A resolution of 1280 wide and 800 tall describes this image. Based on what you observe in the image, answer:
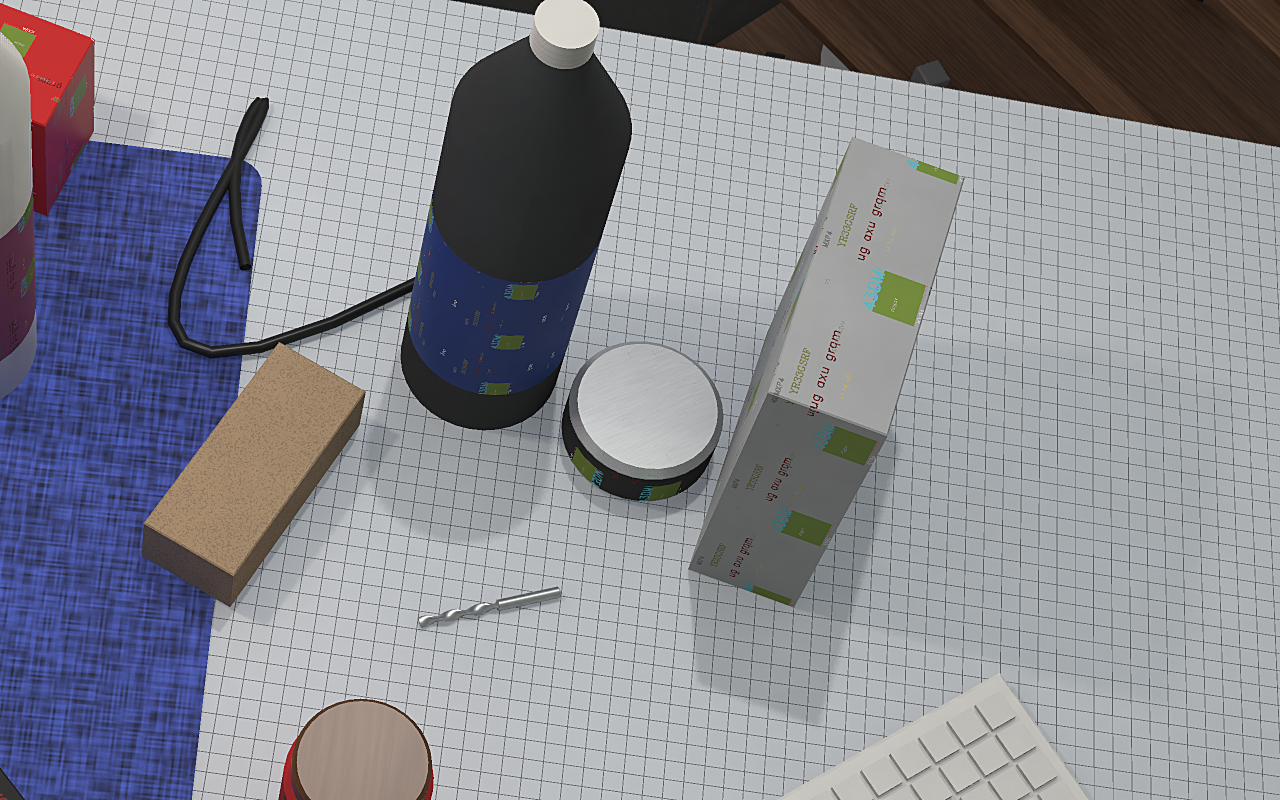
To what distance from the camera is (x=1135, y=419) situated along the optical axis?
1550mm

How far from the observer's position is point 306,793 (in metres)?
1.209

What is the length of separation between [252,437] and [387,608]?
0.372 ft

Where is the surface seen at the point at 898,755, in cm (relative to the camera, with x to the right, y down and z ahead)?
(13.4, 18.5, 140.2)

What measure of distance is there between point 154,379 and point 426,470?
15.4cm

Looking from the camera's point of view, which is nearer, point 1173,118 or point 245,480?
point 245,480

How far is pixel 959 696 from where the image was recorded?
1.429m

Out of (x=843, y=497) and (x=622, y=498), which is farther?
(x=622, y=498)

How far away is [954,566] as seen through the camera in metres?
1.482

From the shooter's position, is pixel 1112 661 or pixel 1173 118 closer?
pixel 1112 661

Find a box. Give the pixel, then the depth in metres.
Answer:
[828, 372], 1.293 metres

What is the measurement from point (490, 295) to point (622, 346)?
0.457ft

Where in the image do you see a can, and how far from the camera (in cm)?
(642, 421), 145.0 cm

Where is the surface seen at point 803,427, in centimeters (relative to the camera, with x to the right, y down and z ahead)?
(7.9, 1.3, 129.8)

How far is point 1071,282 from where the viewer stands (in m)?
1.589

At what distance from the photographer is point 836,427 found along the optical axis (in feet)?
4.230

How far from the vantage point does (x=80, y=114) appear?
1472 millimetres

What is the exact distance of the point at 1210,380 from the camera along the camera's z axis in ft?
5.159

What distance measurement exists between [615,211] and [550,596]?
0.252 m
